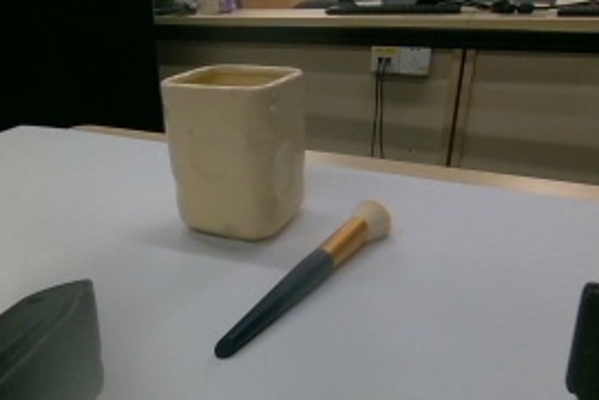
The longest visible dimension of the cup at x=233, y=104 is 0.13 metres.
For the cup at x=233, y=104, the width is 0.10 metres.
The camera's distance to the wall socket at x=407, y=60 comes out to 1.41 metres.
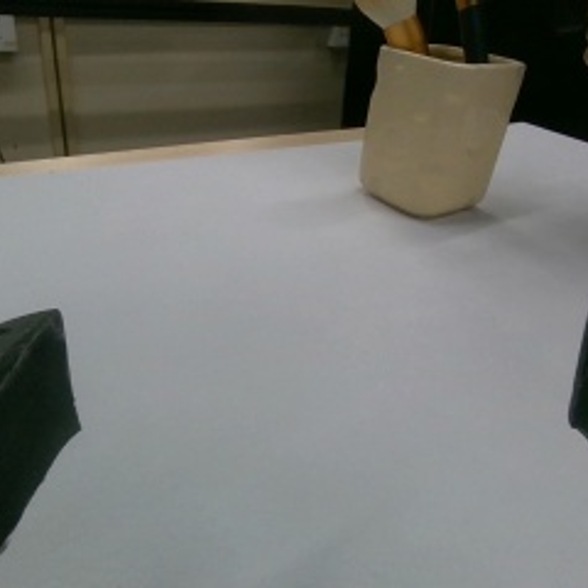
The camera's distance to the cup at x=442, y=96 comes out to 0.35 metres.
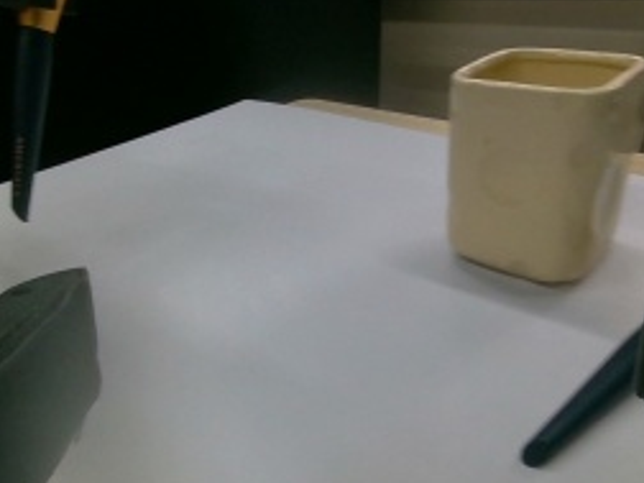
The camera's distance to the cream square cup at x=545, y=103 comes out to 0.25 metres.
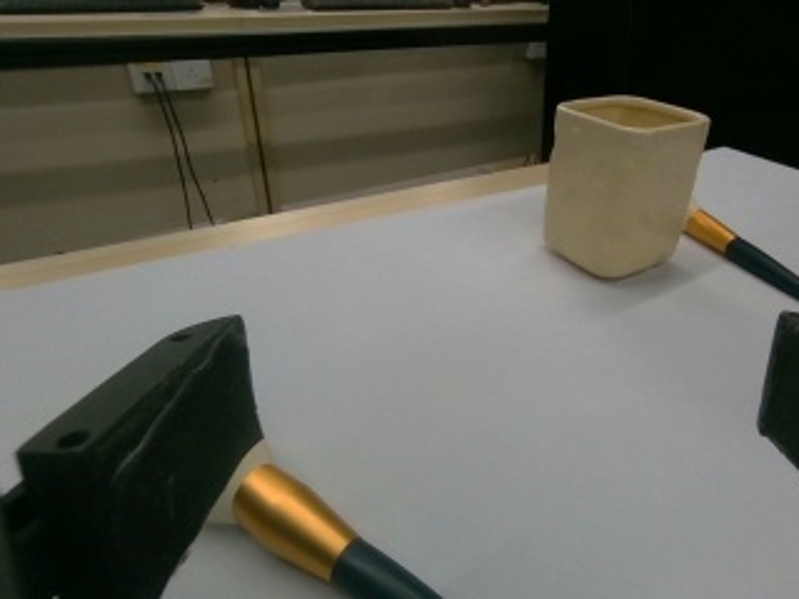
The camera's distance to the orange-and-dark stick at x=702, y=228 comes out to 0.44 metres.
